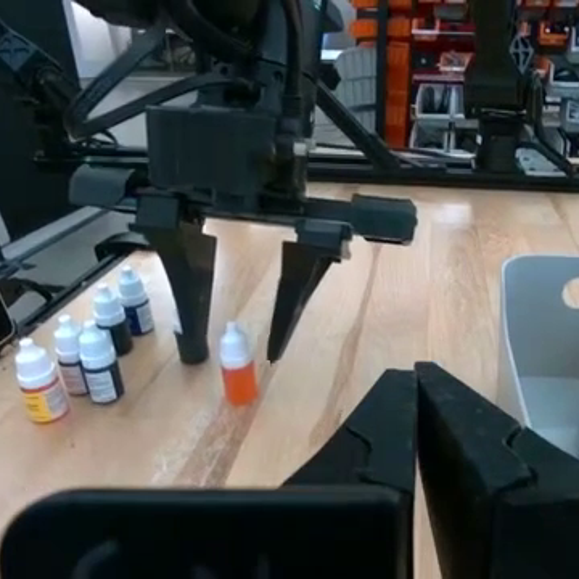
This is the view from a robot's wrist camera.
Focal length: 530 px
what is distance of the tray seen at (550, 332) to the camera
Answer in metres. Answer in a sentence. The tray seen at (550, 332) sits 0.304 m from the camera.
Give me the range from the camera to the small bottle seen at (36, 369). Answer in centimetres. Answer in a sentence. The distance between the lens and the small bottle seen at (36, 369) is 27.3 cm.
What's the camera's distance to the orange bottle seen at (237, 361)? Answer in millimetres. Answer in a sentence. The z-distance from the camera to the orange bottle seen at (237, 361) is 290 mm.
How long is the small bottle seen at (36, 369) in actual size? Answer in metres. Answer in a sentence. At full length, the small bottle seen at (36, 369) measures close to 0.048 m.
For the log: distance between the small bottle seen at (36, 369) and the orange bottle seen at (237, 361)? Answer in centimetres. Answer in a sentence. The actual distance between the small bottle seen at (36, 369) and the orange bottle seen at (237, 361) is close to 10.3 cm.
